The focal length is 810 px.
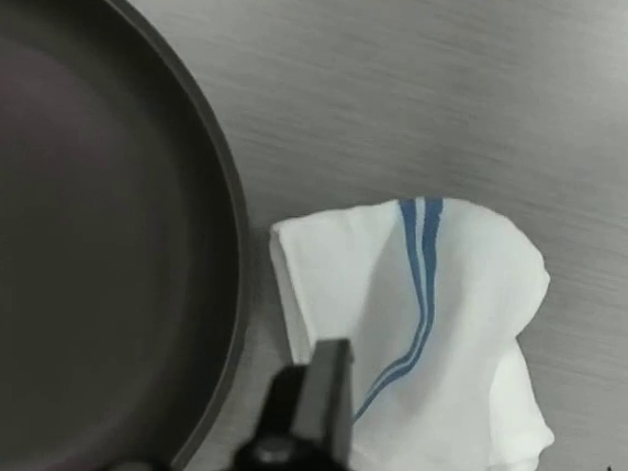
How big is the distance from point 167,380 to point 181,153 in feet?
0.39

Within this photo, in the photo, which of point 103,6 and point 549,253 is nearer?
point 103,6

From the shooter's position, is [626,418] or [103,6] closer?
[103,6]

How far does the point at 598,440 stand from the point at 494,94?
0.21 metres

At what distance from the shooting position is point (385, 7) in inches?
16.66

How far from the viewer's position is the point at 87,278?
0.43m

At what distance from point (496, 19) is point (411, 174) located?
0.305 feet

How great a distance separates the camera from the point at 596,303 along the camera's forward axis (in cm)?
43.9

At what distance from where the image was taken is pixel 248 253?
0.40 meters

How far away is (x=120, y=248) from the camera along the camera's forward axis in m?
0.43

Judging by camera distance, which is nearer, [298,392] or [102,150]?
[298,392]

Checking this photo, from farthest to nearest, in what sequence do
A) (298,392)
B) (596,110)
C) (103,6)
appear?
(596,110)
(103,6)
(298,392)

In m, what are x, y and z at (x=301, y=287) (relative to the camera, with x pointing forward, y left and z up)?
(0.410, 0.006, -0.026)

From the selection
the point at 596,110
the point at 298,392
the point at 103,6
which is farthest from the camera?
the point at 596,110

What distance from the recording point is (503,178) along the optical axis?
1.417ft

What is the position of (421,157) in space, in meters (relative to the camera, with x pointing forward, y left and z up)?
(0.431, -0.058, 0.042)

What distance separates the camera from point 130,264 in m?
0.43

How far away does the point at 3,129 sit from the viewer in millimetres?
425

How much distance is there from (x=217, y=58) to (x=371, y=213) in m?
0.11

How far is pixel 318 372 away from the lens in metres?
0.14

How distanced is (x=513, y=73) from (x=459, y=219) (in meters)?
0.09

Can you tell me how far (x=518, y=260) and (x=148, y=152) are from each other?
0.640 ft

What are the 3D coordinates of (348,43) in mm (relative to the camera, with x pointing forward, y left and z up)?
(425, -19, 99)
